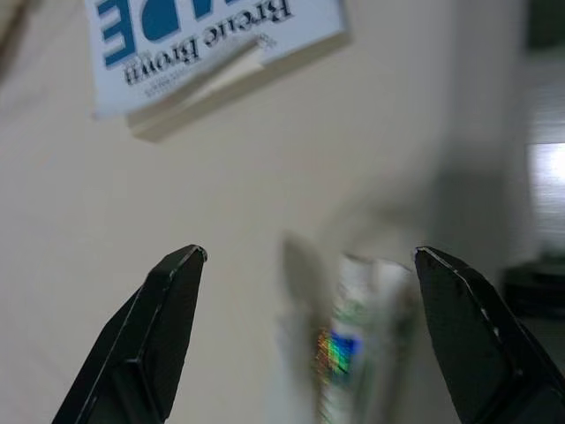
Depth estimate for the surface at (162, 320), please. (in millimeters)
That's 74 mm.
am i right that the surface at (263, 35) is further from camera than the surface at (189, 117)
no
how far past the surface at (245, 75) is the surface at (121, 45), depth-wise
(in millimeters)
The surface at (121, 45) sits 34 mm further back.
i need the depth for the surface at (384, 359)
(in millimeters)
About 148 mm from the camera.
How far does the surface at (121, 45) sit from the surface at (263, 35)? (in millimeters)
About 95 mm, straight-line.
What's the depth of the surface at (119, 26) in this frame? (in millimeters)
Somewhere near 213 mm.
